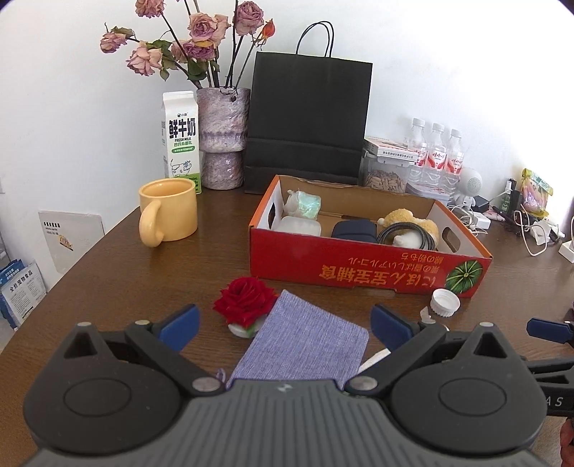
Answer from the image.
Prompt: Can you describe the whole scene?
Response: A dark wooden table stands against a plain white wall, with an open red box of assorted items near its middle. Behind the box are a tall black bag, a vase of pink flowers, a carton and some clear bottles, and a yellow mug sits to the left. Dark gripper parts fill the bottom of the view, in front of a purple-grey item and a crumpled red object.

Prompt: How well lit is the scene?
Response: Brightly and evenly lit

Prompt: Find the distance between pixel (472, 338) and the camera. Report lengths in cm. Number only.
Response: 7.2

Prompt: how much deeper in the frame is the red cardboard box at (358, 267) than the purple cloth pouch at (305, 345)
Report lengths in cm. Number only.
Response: 8.2

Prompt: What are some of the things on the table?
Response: Mug, carton, vase of flowers, black bag, open box, bottles

